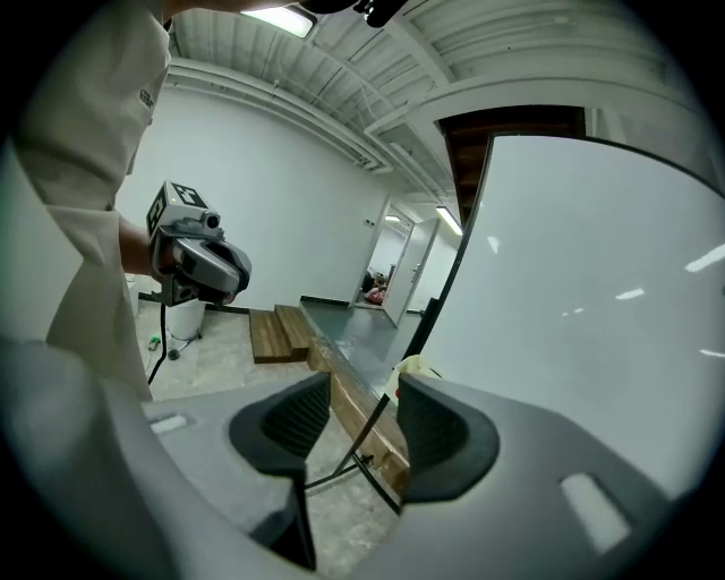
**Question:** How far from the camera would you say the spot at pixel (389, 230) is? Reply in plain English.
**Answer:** About 4.23 metres from the camera.

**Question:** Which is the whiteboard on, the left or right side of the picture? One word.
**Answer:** Right

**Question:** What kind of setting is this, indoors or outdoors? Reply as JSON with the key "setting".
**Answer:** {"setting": "indoors"}

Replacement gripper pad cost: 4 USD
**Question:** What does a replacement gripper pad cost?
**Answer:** A replacement gripper pad costs 4 USD.

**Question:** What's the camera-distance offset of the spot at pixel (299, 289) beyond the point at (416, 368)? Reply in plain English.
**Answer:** It's 2.01 metres deeper.

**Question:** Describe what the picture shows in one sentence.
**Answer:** A fisheye view past two dark ribbed gripper fingers shows a person in light clothing holding a handheld device with marker tags, in a white-walled room with wooden steps and a large whiteboard.

